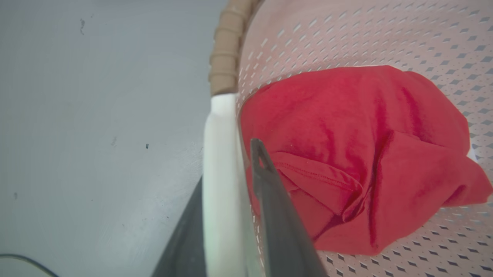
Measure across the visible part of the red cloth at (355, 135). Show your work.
Actual size ≈ 18.5 cm
Edge pixels: (324, 70), (404, 236)
Apparent size = sqrt((404 - 324)^2 + (236 - 70)^2) = 184 px
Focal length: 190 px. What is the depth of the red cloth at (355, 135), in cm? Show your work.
Depth = focal length * actual size / apparent size = 190 * 18.5 / 184 = 19.1 cm
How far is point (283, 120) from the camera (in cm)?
19.6
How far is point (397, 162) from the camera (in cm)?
17.5
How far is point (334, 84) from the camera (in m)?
0.194
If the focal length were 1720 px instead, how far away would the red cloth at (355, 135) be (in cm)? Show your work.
Depth = focal length * actual size / apparent size = 1720 * 18.5 / 184 = 172.9 cm
